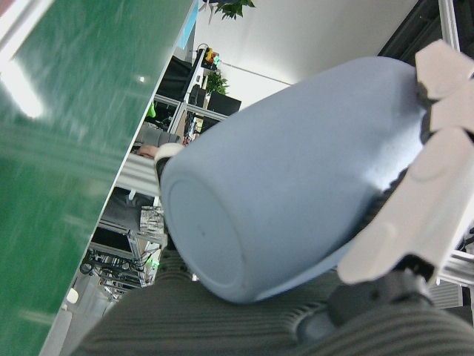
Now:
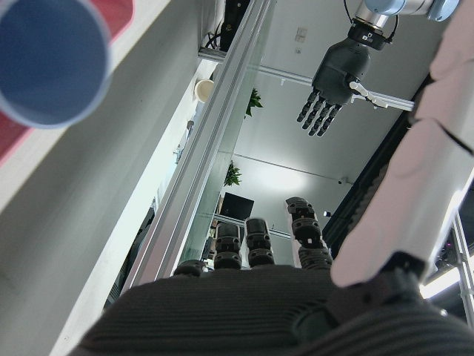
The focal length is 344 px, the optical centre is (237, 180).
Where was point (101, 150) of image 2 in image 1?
out of view
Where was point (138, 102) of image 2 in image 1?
out of view
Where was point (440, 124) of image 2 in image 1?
moved
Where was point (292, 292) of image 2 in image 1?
on the gripper
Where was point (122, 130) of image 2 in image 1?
out of view
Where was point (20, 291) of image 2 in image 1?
out of view
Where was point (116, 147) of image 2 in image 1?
out of view
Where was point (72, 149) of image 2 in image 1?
out of view
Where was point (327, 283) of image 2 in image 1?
on the gripper
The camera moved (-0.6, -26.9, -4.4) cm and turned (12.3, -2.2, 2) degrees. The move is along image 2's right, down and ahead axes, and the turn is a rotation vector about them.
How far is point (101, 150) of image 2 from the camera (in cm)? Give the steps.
Same point in image 1: out of view, so can't triangulate
Estimated depth ≈ 60.3 cm
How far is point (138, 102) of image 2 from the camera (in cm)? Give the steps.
Same point in image 1: out of view, so can't triangulate
Estimated depth ≈ 71.1 cm
